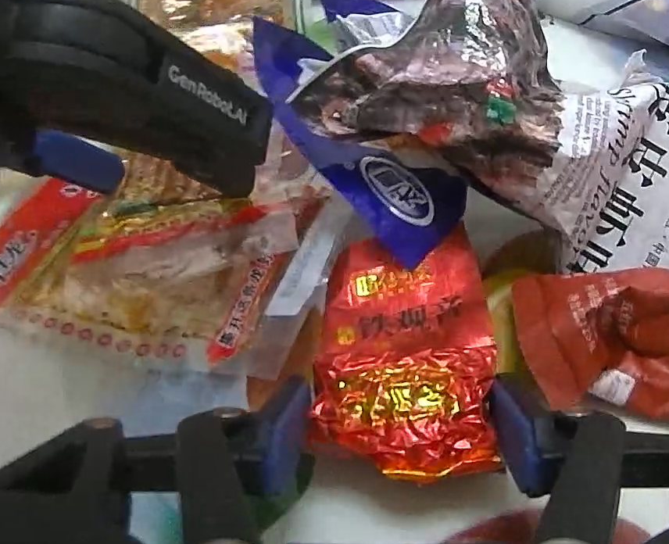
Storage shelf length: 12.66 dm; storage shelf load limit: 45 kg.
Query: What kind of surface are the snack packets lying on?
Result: They are lying on a mostly white surface with some coloured patches.
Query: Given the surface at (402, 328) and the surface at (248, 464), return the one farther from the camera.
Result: the surface at (402, 328)
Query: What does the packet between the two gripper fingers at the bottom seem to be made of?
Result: Shiny foil or plastic
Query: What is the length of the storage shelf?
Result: The storage shelf is 12.66 dm long.
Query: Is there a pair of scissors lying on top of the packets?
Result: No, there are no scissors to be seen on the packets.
